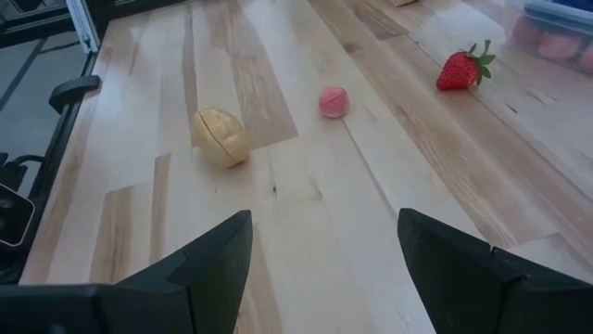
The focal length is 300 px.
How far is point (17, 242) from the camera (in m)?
0.23
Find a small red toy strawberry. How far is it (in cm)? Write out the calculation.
Position in the image: (464, 70)
Opposite edges: (459, 51), (470, 86)
Apparent size = √((470 − 459)² + (86 − 51)²) = 37 px
True size ≈ 3.2 cm
Depth = focal length × true size / apparent size = 300 × 3.2 / 37 = 25.9 cm
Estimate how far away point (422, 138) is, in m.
0.25
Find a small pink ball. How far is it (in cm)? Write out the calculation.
Position in the image: (334, 101)
Opposite edges: (334, 87), (334, 117)
Apparent size = 117 − 87 = 30 px
True size ≈ 2.7 cm
Depth = focal length × true size / apparent size = 300 × 2.7 / 30 = 27.0 cm
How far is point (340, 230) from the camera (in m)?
0.21
